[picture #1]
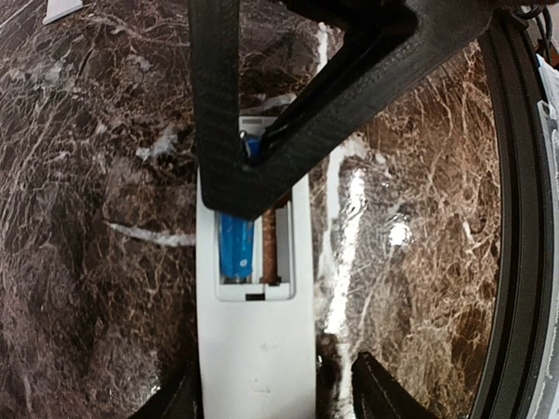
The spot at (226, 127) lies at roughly 0.064 meters from the camera.
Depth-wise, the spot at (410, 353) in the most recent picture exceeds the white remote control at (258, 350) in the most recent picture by 0.026 meters.
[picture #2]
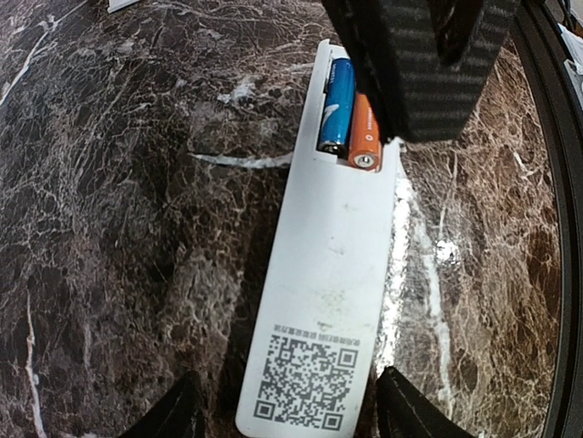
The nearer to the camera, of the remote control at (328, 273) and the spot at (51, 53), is the remote control at (328, 273).
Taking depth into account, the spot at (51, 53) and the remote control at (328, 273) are 0.213 meters apart.
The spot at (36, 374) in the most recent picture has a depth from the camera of 0.092 meters.
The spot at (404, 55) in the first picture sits 0.051 meters from the camera.
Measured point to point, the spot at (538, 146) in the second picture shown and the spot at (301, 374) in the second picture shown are 0.169 meters apart.
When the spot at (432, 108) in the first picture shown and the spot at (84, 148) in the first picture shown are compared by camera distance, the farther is the spot at (432, 108) in the first picture shown.
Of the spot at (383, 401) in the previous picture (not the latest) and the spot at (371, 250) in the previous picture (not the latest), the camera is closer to the spot at (383, 401) in the previous picture (not the latest).
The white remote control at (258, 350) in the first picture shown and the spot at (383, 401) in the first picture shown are 0.039 meters apart.
